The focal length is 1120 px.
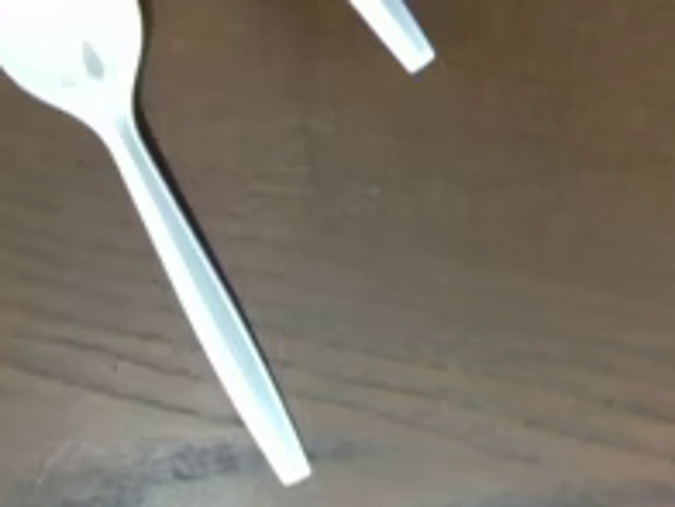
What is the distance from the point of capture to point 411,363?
0.290 m

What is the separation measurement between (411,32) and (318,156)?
0.127 feet

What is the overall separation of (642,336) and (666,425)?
0.025m

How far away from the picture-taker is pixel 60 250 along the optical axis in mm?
287

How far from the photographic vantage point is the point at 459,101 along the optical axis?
28.1 cm

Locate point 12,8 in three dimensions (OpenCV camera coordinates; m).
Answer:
(-0.077, -0.059, 0.273)

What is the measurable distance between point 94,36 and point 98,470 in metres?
0.109

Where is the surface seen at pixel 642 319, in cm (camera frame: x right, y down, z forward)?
(8.0, 1.7, 28.8)

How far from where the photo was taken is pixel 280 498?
0.295 meters

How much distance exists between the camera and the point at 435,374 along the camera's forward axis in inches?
11.43

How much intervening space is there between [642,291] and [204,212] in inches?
4.48

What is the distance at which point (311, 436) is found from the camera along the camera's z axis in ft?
0.961

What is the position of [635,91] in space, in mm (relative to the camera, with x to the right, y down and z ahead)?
(77, -42, 280)

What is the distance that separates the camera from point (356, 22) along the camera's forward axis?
27.8 cm

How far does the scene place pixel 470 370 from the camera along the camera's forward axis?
0.290 m

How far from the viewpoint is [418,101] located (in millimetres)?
281

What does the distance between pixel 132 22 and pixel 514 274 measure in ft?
0.373

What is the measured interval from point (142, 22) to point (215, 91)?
0.024 m
